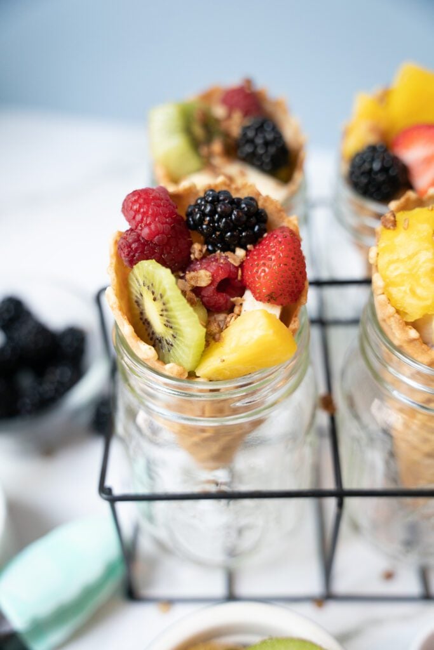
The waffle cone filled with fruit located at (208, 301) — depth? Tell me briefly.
Its depth is about 0.398 m.
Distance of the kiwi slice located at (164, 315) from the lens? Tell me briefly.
About 0.379 m.
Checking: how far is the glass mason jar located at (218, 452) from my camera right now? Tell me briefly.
Its depth is about 0.419 m.
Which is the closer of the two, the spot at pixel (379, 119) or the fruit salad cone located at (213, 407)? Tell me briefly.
The nearer one is the fruit salad cone located at (213, 407).
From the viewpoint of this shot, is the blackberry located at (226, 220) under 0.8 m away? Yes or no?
Yes.
